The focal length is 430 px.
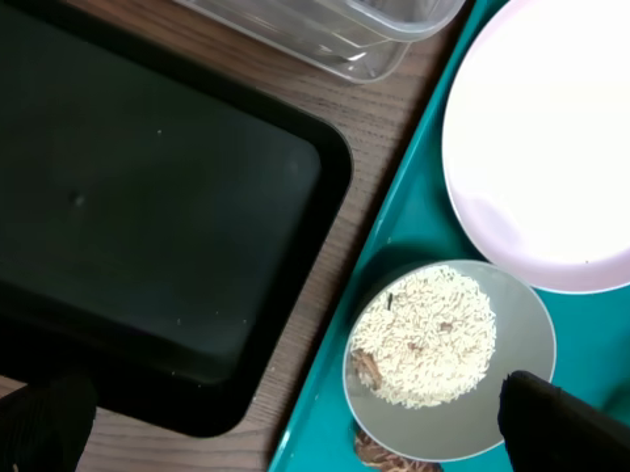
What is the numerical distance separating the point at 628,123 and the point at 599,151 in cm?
2.3

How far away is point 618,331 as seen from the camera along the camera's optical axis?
0.299 m

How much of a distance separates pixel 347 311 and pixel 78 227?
16.8cm

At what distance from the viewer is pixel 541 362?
9.73 inches

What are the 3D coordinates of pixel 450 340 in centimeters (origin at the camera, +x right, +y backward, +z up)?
(8.2, -26.1, -6.3)

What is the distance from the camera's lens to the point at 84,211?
0.240 metres

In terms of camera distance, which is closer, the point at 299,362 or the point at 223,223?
the point at 223,223

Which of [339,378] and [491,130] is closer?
[491,130]

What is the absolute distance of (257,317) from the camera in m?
0.266

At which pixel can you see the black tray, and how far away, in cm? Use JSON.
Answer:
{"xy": [75, 197], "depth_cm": 23.8}

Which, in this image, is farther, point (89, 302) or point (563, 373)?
point (563, 373)

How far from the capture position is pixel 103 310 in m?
0.252

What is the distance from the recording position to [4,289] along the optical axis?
0.243m

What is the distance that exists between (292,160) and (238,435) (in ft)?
0.609

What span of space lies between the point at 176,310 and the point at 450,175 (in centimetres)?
18.3

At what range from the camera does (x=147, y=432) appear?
275mm

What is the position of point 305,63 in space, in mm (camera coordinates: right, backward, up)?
(-6, -242, 98)

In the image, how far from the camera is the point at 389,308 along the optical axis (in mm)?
258
